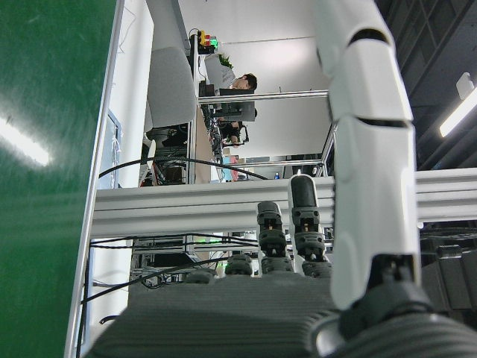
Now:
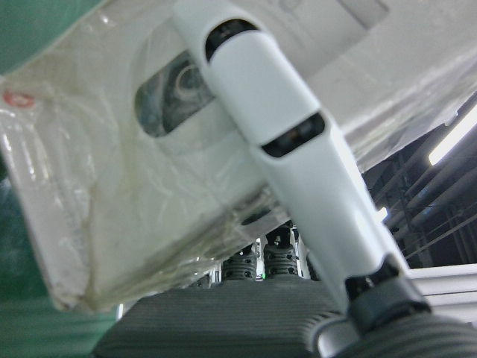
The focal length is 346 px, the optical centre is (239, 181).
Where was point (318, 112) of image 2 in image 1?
moved
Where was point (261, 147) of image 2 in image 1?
moved
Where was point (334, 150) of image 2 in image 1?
moved
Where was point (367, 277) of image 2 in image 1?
on the gripper
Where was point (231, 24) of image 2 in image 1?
moved
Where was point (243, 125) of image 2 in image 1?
moved
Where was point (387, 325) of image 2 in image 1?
on the gripper
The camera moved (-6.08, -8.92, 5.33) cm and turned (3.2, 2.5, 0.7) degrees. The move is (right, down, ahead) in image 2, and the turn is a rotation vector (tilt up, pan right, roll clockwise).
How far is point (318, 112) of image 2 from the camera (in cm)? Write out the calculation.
Match in image 1: it moved, so can't triangulate
Depth by eye: about 8.3 cm
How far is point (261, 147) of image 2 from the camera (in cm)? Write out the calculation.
Match in image 1: it moved, so can't triangulate
Depth by eye: about 8.6 cm
